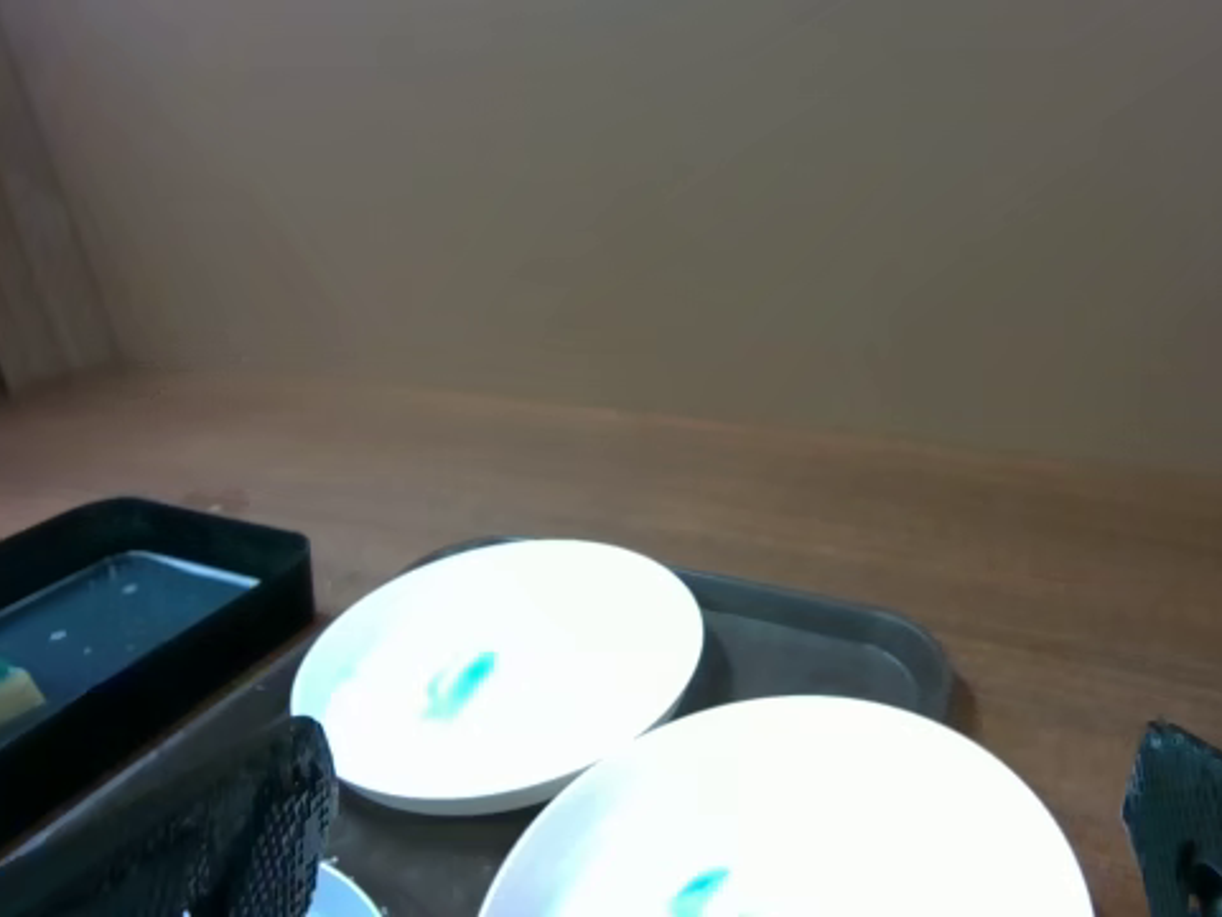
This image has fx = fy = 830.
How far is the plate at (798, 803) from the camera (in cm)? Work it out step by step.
Physical span ≈ 17.0 cm
Edge pixels: (548, 806), (1042, 806)
Span in pixels = 1042 - 548 = 494 px
Distance = focal length * physical span / span in pixels = 830 * 17.0 / 494 = 28.6 cm
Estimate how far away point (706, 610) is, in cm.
43.8
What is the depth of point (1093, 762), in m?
0.33
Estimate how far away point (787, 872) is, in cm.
28.6
